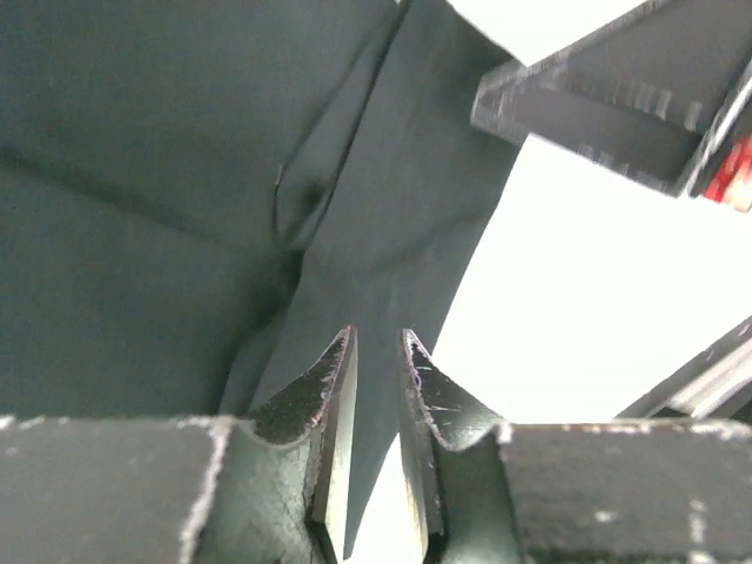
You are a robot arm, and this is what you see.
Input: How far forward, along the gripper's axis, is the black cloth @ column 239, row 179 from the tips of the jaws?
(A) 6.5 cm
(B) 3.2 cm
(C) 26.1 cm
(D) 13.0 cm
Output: (A) 6.5 cm
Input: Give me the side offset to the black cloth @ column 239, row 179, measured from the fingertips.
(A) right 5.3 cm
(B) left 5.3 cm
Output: (B) left 5.3 cm
